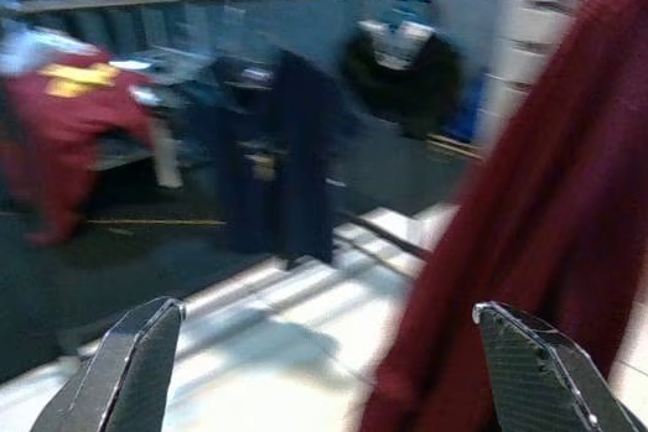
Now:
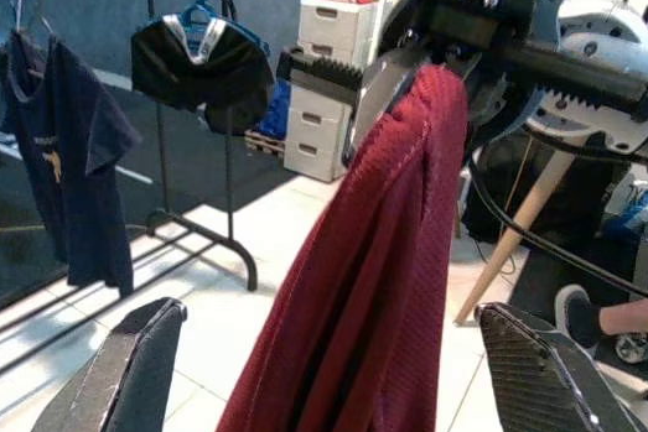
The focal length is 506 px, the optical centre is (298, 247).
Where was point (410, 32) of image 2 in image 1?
moved
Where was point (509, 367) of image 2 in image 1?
on the gripper
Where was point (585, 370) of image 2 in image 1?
on the gripper
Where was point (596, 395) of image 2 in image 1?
on the gripper
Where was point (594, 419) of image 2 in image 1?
on the gripper
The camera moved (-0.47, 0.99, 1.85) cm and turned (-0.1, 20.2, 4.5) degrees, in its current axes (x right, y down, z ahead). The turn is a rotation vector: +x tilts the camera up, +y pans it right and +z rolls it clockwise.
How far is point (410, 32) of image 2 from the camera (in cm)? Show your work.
Same point in image 1: it moved, so can't triangulate
Estimated depth: about 17.1 cm
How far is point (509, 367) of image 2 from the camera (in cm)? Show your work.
Same point in image 1: it moves with the camera, so can't triangulate
Estimated depth: about 9.7 cm
